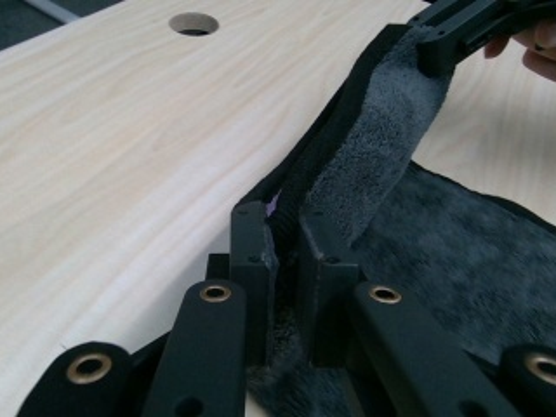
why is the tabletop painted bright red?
it isn't red, it's a pale wood-grain surface.
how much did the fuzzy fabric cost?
i can't tell its price from a photo.
How far is the cloth at <483, 261> from where the picture was taken? I need it in meters. Digits only.
0.229
Give me the direct distance from the surface at <146, 157> to the cloth at <483, 261>. I need it in meters. Digits only.
0.220
Report the depth value at the surface at <518, 94>. I need it in meters. Digits only.
0.373
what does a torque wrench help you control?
how tightly a bolt is fastened
Tell me if the surface at <204, 264> is beyond 0.1 metres from the camera. Yes or no?
yes
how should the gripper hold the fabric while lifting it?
pinch the edge firmly and lift slowly
